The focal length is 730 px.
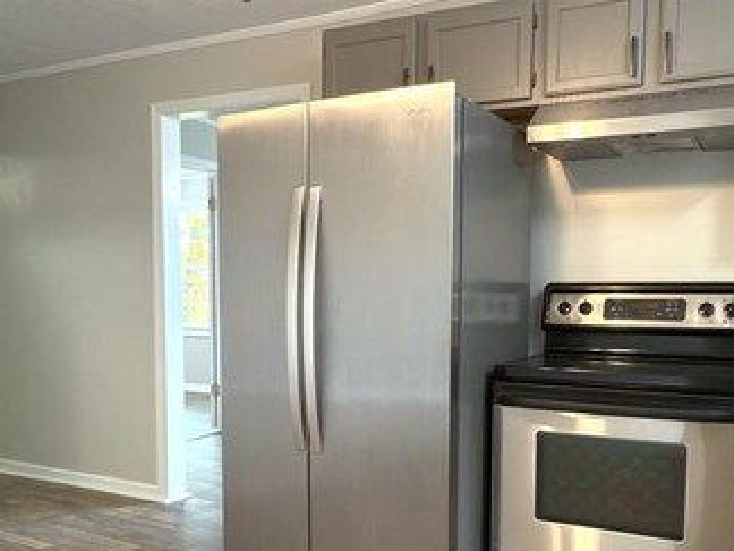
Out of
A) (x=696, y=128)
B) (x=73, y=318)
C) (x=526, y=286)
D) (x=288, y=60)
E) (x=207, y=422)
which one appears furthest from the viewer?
(x=207, y=422)

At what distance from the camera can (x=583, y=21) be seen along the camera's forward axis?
268 cm

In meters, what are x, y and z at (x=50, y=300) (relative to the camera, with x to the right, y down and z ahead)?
(-1.92, 0.16, 4.44)

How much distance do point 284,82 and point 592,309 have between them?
185 cm

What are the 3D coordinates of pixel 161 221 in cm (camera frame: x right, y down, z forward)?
(-112, -28, 405)

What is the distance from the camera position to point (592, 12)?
8.75 feet

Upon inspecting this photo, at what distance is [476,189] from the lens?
8.09 ft

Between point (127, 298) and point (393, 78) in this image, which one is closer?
point (393, 78)

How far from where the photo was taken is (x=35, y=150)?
4516 millimetres

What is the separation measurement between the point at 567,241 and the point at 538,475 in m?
1.04

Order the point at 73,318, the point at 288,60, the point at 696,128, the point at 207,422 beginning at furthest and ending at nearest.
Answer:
1. the point at 207,422
2. the point at 73,318
3. the point at 288,60
4. the point at 696,128

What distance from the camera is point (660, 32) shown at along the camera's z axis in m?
2.56

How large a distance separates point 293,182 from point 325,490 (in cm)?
108

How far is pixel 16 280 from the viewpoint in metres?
4.58

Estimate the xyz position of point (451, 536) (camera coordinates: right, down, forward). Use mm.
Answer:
(276, 850, 2310)

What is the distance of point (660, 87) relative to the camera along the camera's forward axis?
8.35 feet

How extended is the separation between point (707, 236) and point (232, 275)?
178cm

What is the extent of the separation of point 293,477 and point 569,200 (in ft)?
5.11

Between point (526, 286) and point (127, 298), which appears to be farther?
point (127, 298)

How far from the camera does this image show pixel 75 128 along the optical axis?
14.3 ft

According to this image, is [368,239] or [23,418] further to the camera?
[23,418]

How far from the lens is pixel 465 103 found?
2387 mm

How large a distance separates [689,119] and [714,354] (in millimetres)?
890
